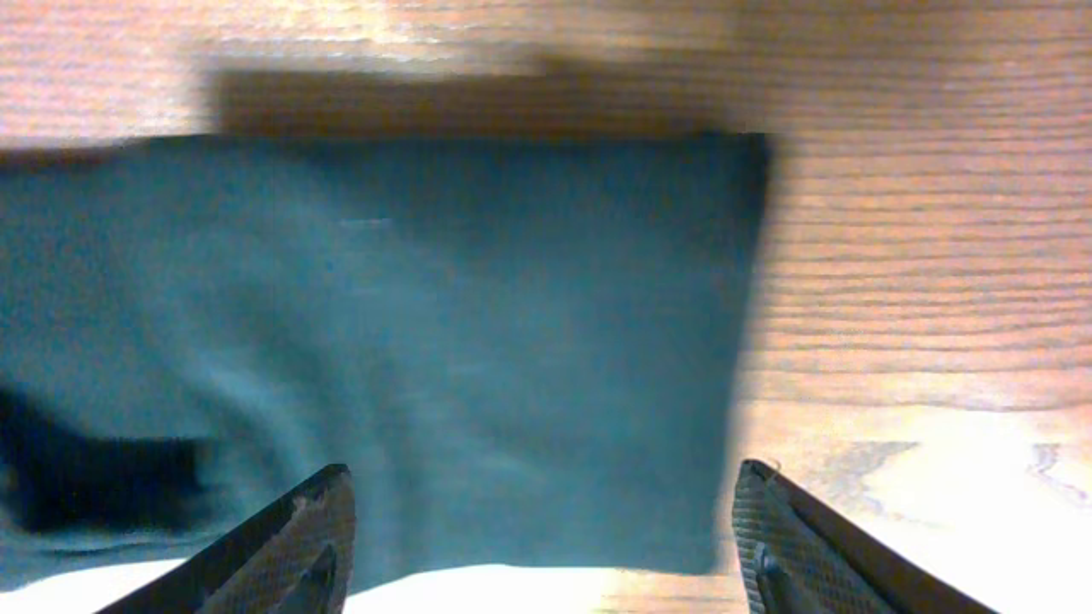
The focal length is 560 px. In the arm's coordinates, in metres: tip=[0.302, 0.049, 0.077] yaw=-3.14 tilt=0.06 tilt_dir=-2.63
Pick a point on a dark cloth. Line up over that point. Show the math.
Dark cloth: at (434, 312)
Where the gripper would land: (528, 323)
Offset right in the picture ≈ -0.027 m
Offset up in the picture ≈ 0.003 m
Picture right, in the arm's axes = (cos(yaw), sin(yaw)) = (cos(-3.14), sin(-3.14)) = (-1.000, -0.002)
Picture up, in the arm's axes = (-sin(yaw), cos(yaw)) = (0.002, -1.000)
Move = offset right × picture right + offset up × picture up = -0.027 × (-1.000, -0.002) + 0.003 × (0.002, -1.000) = (0.027, -0.003) m
Target = tip + move = (0.302, 0.049) + (0.027, -0.003) = (0.329, 0.046) m
Length of the move = √(0.027² + (-0.003)²) = 0.027 m
Lined up before the move (within 0.02 m)? 0.027 ≥ 0.02, so no
